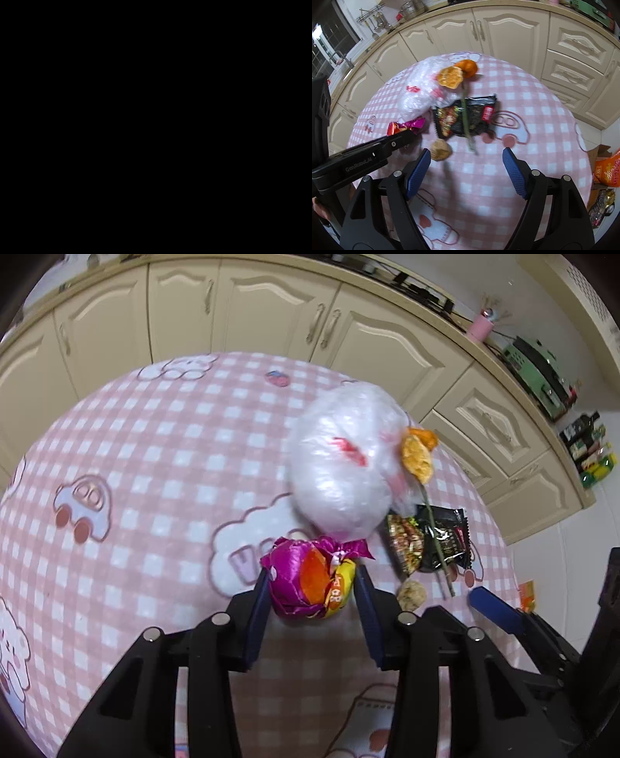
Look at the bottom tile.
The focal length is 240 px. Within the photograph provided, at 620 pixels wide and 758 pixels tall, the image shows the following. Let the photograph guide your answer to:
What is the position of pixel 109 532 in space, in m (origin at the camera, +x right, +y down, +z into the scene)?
(-0.124, 0.012, 0.106)

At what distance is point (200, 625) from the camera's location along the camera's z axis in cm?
7.1

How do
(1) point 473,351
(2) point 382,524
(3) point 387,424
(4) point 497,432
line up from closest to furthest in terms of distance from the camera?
1. (3) point 387,424
2. (2) point 382,524
3. (1) point 473,351
4. (4) point 497,432

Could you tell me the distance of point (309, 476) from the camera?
12.2 centimetres

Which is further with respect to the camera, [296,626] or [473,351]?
[473,351]

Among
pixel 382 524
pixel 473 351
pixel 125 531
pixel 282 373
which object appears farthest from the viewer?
pixel 473 351

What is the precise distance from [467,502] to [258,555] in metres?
0.21

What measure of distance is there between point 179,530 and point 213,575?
3.3cm

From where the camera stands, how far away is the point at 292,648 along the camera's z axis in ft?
0.38

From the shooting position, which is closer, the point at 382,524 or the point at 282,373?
the point at 382,524

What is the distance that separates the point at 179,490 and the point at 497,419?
0.80 metres

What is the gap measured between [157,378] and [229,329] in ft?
2.27

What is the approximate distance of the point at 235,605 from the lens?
0.09 meters

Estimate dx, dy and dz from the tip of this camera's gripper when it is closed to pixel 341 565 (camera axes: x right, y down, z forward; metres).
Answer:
(0.015, -0.009, -0.015)

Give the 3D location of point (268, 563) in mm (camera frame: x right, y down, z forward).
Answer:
(-21, 24, 112)

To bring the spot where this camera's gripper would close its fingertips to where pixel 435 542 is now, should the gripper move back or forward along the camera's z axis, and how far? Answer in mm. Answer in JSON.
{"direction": "forward", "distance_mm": 22}

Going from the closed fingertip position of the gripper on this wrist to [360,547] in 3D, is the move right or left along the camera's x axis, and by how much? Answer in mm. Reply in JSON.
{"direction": "right", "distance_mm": 27}

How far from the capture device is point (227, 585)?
120mm

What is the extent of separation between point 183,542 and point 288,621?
0.242ft

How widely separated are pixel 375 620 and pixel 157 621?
0.363 feet

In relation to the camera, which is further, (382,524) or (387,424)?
(382,524)

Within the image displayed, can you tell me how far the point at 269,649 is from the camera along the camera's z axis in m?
0.11

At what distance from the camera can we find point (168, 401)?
0.502ft

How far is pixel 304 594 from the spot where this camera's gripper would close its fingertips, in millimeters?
30

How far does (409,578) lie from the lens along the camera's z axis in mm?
154

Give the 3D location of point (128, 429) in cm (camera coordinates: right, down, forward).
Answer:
(-14.1, -6.4, 13.4)

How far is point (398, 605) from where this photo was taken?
0.09 metres
